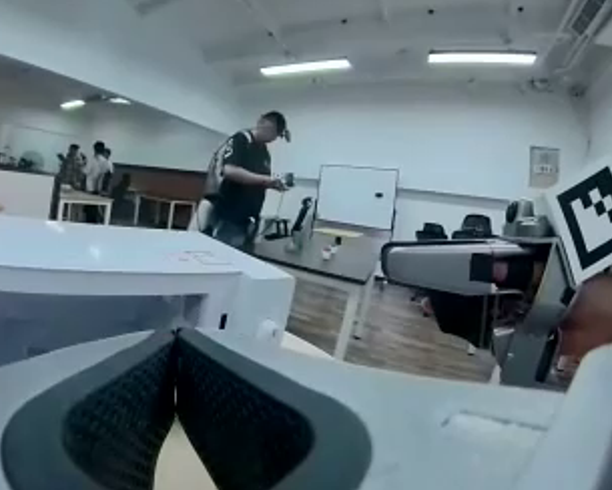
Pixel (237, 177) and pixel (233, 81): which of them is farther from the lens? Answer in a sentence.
Pixel (233, 81) is deeper.
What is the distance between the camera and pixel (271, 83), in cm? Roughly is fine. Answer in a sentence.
Its depth is about 507cm.
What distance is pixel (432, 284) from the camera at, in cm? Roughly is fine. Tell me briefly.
Roughly 24cm.
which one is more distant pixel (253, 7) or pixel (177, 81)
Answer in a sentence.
My answer is pixel (177, 81).
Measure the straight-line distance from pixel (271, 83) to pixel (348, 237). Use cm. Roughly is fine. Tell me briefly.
Just about 301cm.
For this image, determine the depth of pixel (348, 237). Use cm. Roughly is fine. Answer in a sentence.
The camera is 472cm from pixel (348, 237).
